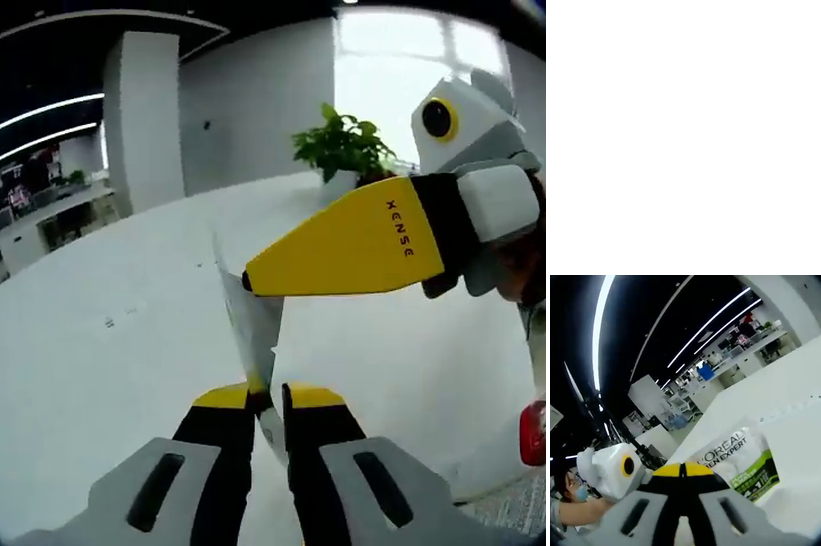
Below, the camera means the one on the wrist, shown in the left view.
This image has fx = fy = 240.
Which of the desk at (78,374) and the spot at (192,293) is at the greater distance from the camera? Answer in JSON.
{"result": "spot at (192,293)"}
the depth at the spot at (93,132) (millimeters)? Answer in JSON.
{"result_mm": 3129}
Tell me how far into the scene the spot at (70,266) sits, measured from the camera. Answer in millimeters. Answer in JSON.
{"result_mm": 456}
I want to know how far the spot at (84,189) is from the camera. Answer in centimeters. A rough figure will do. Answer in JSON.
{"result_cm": 221}
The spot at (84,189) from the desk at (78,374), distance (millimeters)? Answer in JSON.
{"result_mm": 3148}
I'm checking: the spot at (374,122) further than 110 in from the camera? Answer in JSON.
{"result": false}
